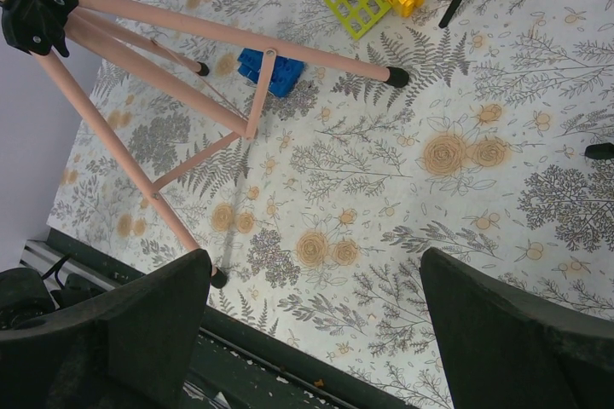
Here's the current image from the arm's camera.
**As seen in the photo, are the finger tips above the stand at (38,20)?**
No.

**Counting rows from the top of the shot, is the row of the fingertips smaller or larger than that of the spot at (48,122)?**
Larger.

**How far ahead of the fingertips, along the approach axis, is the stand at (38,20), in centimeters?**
17.0 cm.

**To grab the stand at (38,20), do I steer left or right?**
Left.

